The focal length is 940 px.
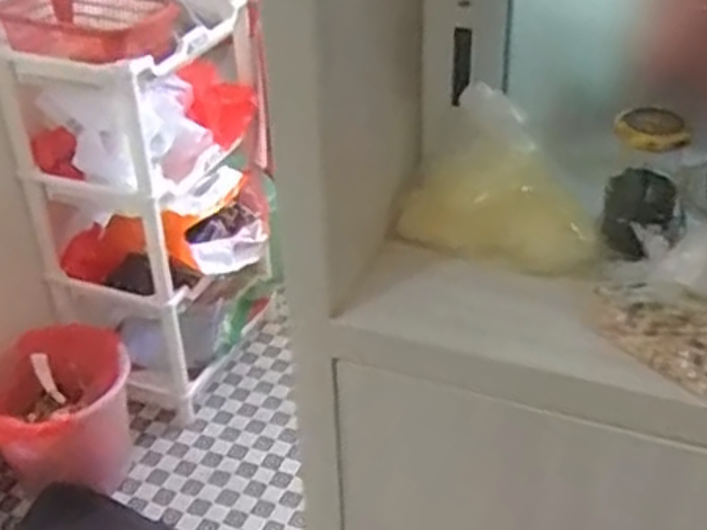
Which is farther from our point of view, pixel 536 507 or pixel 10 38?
pixel 10 38

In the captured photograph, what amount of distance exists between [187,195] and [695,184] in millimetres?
1132

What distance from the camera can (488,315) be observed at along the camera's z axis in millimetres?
734

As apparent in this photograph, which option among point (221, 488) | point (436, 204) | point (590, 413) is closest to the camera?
point (590, 413)

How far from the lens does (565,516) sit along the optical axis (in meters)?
0.751

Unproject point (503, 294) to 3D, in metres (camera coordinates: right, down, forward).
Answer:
(0.121, 0.023, 0.756)

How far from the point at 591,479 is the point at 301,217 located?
0.302 m

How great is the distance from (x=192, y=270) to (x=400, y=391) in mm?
1073

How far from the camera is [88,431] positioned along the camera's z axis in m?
1.624

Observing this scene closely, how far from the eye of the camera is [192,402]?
189.6 centimetres

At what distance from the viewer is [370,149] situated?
0.742 m

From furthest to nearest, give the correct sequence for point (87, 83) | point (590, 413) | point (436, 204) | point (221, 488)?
point (221, 488) > point (87, 83) > point (436, 204) > point (590, 413)

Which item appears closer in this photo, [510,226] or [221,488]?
[510,226]

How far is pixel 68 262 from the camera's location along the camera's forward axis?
1923 millimetres

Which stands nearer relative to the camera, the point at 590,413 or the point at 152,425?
the point at 590,413

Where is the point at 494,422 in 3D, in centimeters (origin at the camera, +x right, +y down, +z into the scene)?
(11.0, 12.3, 73.5)

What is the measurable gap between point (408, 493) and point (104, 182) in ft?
3.508

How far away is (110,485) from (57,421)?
193mm

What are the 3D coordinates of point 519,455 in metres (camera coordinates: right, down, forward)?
(0.132, 0.151, 0.742)

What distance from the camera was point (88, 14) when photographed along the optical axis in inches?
69.42

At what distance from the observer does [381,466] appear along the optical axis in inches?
31.11

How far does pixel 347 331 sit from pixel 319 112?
17.9cm

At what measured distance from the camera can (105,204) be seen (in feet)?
5.697
